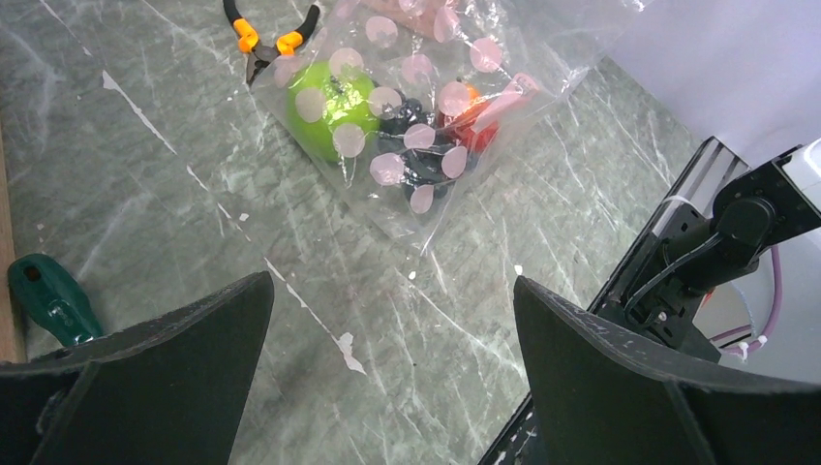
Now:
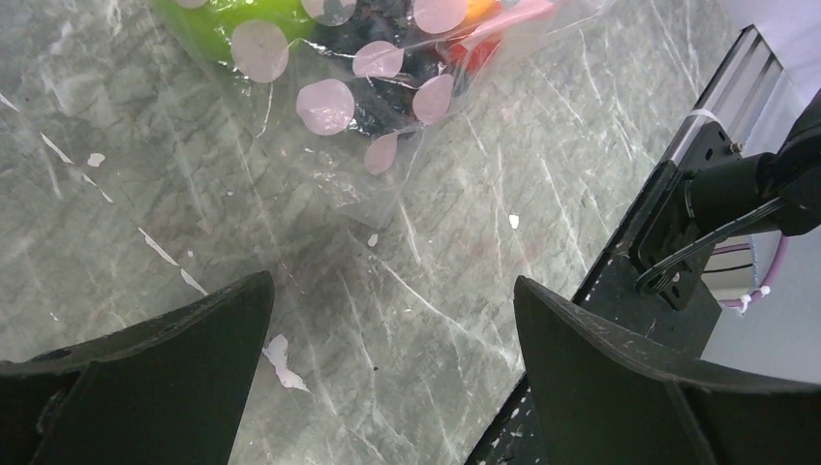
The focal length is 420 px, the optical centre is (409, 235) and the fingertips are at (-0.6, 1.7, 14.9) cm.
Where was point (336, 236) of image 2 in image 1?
[387, 270]
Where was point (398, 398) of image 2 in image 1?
[432, 389]
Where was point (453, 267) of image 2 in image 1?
[472, 298]
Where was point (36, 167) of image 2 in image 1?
[213, 219]
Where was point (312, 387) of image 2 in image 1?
[368, 372]
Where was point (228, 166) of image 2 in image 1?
[318, 223]
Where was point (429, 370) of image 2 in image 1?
[455, 371]
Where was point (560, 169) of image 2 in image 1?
[553, 234]
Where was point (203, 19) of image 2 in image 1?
[317, 128]
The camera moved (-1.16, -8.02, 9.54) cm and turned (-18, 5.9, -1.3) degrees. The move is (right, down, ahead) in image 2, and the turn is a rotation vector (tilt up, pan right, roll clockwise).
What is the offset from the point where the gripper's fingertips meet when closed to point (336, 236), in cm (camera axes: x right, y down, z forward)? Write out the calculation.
In image 1: (387, 270)
Lens distortion: small
Without the rotation = (387, 270) rotated by (18, -5.9, 1.3) degrees = (343, 135)
Disparity in y = 135 - 236 = -101 px
Pixels from centre = 135 - 235 = -100 px
Depth = (focal length · move down - pixels from centre · move ahead) / disparity = (420 · (-8.02) - (-100) · 9.54) / (-101) = (-3368.4 - (-954)) / (-101) = -2414.4 / (-101) = 23.9 cm
Right of the camera = (x - centre x) · depth / focal length = (336 - 409) · 23.9 / 420 = -4.2 cm
Down from the camera = (y - centre y) · depth / focal length = (236 - 235) · 23.9 / 420 = 0.1 cm
Offset = (right, down, depth) - fingertips = (-4.2, 0.1, 23.9) - (-0.6, 1.7, 14.9) = (-3.6, -1.6, 9.0) cm
Between the fingers? no
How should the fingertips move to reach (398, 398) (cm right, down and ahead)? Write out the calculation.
In image 1: (432, 389)
Lens distortion: small
Without the rotation = (432, 389) rotated by (18, -5.9, 1.3) degrees = (386, 251)
Disparity in y = 251 - 398 = -147 px
Pixels from centre = 251 - 235 = 16 px
Depth = (focal length · move down - pixels from centre · move ahead) / disparity = (420 · (-8.02) - 16 · 9.54) / (-147) = (-3368.4 - 152.64) / (-147) = -3521.04 / (-147) = 24.0 cm
Right of the camera = (x - centre x) · depth / focal length = (398 - 409) · 24.0 / 420 = -0.6 cm
Down from the camera = (y - centre y) · depth / focal length = (398 - 235) · 24.0 / 420 = 9.3 cm
Offset = (right, down, depth) - fingertips = (-0.6, 9.3, 24.0) - (-0.6, 1.7, 14.9) = (0.0, 7.6, 9.1) cm
Between the fingers? no
